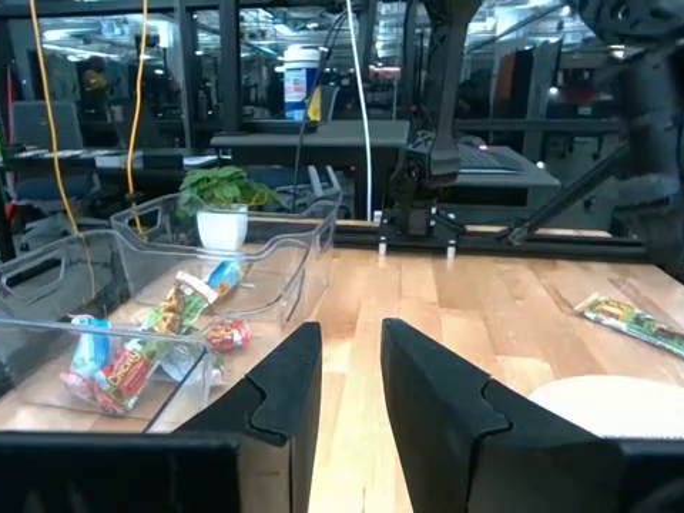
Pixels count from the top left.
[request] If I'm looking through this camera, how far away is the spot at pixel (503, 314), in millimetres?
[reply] Roughly 555mm.
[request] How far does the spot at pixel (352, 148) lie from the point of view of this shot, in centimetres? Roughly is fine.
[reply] It's about 105cm away.
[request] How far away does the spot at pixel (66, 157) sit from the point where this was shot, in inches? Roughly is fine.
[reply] 77in or so.
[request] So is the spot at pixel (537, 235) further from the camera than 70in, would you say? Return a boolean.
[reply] False
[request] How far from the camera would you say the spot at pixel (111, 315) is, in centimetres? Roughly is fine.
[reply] Estimated at 52cm.
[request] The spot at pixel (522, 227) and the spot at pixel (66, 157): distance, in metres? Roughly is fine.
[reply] ~1.98m
